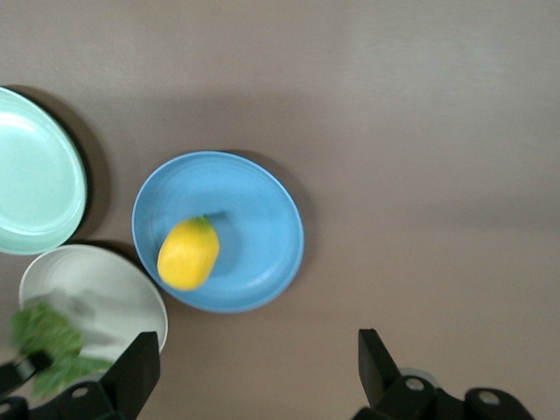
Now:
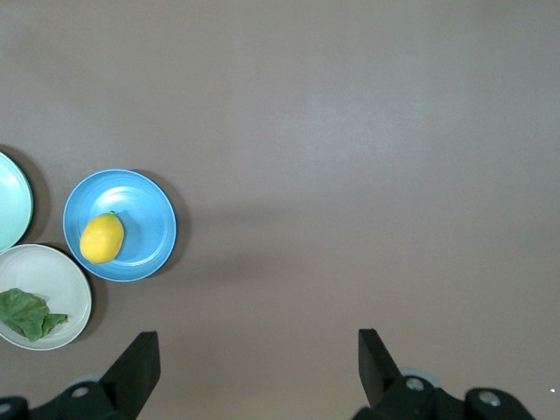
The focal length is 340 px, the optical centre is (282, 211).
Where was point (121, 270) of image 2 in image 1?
[213, 296]
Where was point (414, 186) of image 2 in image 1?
out of view
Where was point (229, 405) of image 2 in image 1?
out of view
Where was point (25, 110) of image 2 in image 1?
[71, 35]
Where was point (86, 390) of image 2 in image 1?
on the gripper
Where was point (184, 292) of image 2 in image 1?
[293, 325]
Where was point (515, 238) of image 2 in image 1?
out of view
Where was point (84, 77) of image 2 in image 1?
out of view
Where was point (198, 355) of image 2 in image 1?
[299, 397]
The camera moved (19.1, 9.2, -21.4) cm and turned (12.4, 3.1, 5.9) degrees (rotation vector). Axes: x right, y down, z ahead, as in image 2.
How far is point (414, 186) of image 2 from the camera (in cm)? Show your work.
In image 1: out of view, so can't triangulate
Estimated depth ≈ 58.4 cm
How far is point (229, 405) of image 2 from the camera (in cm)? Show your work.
In image 1: out of view, so can't triangulate
Estimated depth ≈ 64.4 cm
